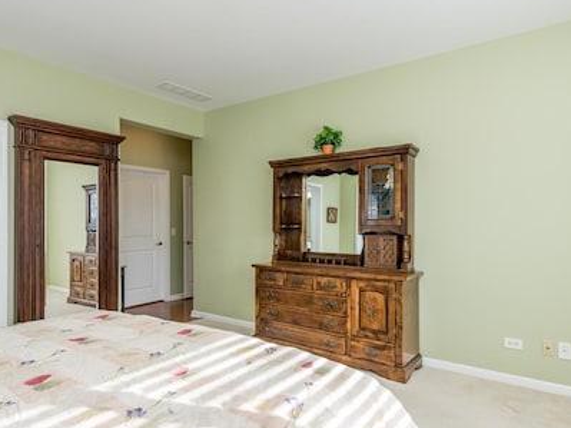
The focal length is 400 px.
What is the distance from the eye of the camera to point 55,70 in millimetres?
3456

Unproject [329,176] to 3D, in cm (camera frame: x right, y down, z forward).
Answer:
(41, -35, 379)

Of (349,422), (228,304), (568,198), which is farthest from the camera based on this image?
(228,304)

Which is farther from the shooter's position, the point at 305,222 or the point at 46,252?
the point at 305,222

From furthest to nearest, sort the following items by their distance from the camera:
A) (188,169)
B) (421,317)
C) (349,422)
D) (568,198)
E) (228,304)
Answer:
1. (188,169)
2. (228,304)
3. (421,317)
4. (568,198)
5. (349,422)

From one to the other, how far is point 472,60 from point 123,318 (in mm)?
3109

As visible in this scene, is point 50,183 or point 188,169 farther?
point 188,169

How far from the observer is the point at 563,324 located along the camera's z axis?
9.41ft

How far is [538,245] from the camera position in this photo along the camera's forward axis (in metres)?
2.95

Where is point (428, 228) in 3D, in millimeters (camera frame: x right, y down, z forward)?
(1179, 119, 3396)

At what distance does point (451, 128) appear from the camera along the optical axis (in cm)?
330

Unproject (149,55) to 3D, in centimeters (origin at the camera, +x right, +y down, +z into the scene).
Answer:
(-112, -130, 327)

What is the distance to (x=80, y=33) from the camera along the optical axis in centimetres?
289

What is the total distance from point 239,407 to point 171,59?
9.86 feet

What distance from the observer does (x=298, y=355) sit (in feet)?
5.38

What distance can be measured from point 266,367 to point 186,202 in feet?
16.5

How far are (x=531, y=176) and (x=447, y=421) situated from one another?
70.3 inches

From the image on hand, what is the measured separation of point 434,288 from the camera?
11.1 feet

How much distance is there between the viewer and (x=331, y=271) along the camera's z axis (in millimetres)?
3350

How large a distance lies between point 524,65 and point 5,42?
388 cm

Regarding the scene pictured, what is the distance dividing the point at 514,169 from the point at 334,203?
144 centimetres

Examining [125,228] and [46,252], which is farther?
[125,228]

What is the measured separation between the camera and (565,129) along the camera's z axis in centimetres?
286
